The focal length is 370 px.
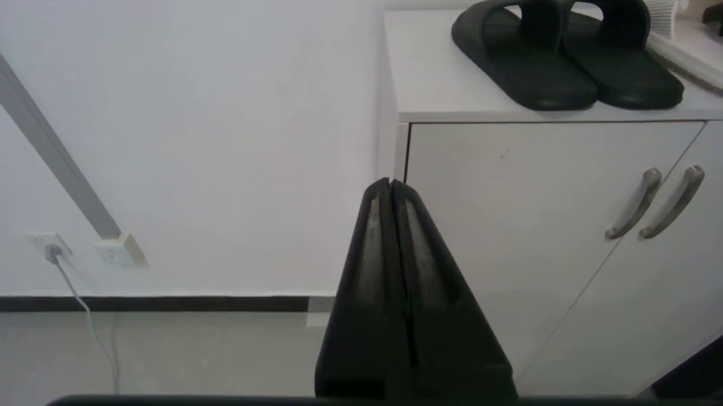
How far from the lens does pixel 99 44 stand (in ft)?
1.483

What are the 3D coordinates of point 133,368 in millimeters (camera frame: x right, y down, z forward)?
(-479, 344, 774)

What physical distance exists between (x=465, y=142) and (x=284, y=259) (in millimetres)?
550

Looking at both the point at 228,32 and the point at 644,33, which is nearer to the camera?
the point at 644,33

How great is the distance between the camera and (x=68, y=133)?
1.757ft

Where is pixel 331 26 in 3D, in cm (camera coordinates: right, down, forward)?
(-3.3, -22.1, 44.6)

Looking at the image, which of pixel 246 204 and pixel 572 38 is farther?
pixel 246 204

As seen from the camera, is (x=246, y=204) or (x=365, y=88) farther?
(x=246, y=204)

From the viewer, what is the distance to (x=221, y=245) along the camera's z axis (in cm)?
70.6

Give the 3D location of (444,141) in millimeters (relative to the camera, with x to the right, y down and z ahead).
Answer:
(60, -46, 258)

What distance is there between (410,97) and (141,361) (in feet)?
2.748

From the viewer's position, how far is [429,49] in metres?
0.323

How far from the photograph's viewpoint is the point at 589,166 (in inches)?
11.05

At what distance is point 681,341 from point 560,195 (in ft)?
1.271

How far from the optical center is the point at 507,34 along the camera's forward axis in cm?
30.9

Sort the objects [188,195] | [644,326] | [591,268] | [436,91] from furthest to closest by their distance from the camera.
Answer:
[188,195] > [644,326] > [591,268] > [436,91]

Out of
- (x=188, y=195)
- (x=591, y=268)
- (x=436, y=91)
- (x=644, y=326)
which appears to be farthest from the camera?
(x=188, y=195)

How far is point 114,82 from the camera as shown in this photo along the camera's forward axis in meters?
0.486

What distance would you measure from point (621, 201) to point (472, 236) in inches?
5.04

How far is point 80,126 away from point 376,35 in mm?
444

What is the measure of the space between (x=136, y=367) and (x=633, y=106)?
3.092 feet

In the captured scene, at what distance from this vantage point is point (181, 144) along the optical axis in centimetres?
55.1

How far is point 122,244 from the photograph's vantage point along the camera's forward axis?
0.672 metres
